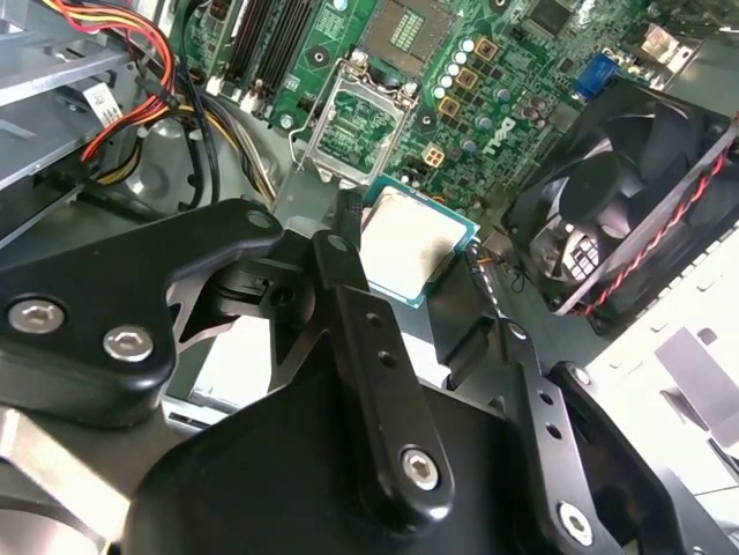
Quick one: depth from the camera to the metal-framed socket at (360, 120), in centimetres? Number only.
28.7
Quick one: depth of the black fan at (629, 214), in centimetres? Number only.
19.3
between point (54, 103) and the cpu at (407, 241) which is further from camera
point (54, 103)
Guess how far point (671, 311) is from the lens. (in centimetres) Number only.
17.2
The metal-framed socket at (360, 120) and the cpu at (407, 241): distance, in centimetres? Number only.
16.5
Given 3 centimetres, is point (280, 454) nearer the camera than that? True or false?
False.
